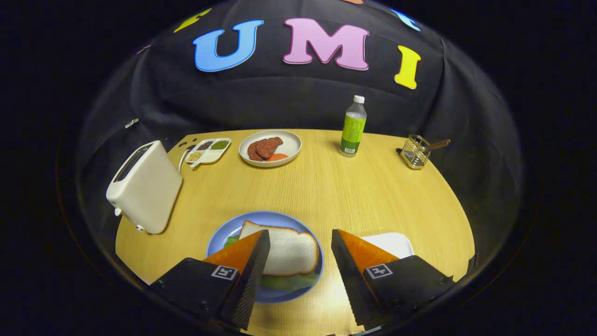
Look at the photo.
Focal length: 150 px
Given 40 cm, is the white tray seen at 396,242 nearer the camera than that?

Yes

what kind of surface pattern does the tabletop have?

It has a light wood grain.

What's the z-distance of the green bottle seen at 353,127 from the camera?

Its depth is about 39.5 cm.

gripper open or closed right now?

open

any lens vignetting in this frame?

yes, dark around the edges

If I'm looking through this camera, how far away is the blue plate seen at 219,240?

The blue plate seen at 219,240 sits about 21.9 cm away.

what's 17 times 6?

102

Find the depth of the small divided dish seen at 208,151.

It's about 45.8 cm away.

